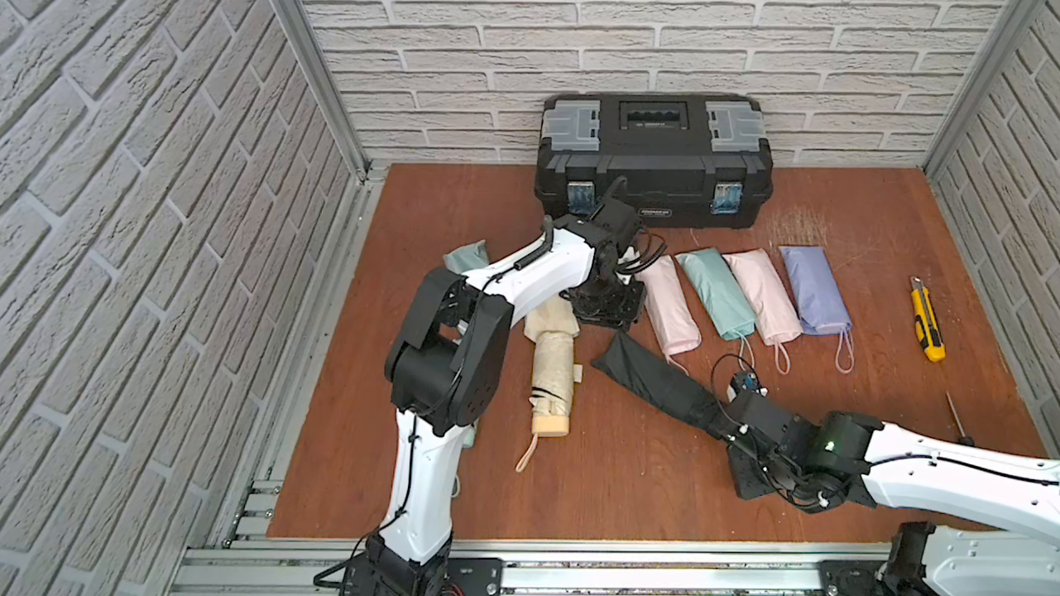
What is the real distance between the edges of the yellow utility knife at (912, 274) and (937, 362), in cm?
15.8
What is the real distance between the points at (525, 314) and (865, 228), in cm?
77.0
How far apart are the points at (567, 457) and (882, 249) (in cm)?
67.9
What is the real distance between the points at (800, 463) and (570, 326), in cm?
45.1
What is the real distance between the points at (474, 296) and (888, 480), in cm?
41.7
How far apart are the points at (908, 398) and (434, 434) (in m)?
0.72
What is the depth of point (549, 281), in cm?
64.5
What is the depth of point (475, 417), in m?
0.56
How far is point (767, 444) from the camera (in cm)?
63.4
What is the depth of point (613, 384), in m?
0.92
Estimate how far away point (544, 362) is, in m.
0.92
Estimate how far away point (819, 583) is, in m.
0.77
